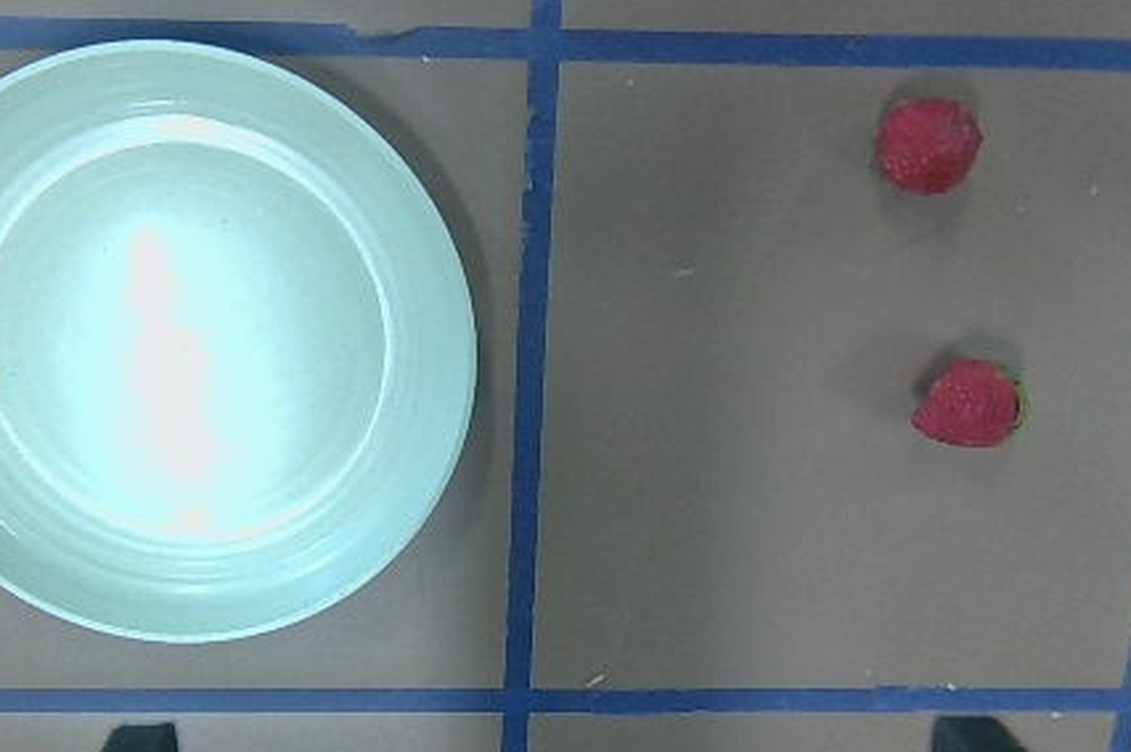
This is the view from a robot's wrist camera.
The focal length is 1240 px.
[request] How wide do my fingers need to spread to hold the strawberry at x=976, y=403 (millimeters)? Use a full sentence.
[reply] The physical width of the strawberry at x=976, y=403 comes out to 29 millimeters.
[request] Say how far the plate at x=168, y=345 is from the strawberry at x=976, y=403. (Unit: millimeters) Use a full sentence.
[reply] A straight line from the plate at x=168, y=345 to the strawberry at x=976, y=403 would be 269 millimeters long.
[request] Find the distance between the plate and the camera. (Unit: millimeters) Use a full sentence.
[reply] The plate appears at a camera distance of 414 millimeters.
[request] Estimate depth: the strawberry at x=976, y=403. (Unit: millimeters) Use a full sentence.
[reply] Along the camera's viewing axis, the strawberry at x=976, y=403 is 409 millimeters out.
